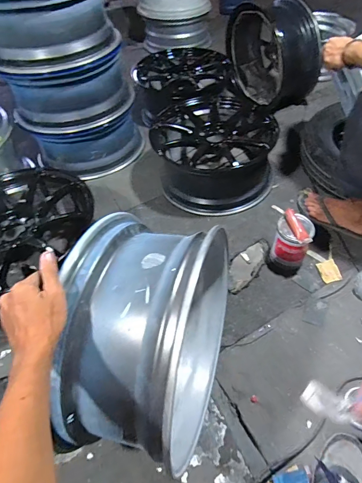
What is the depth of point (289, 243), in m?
0.94
